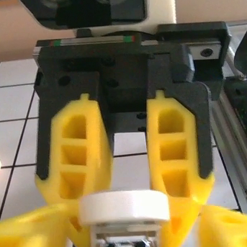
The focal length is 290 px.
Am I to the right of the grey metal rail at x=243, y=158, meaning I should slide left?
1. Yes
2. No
2
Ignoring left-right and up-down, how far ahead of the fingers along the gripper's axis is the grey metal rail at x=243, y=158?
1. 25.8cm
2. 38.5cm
1
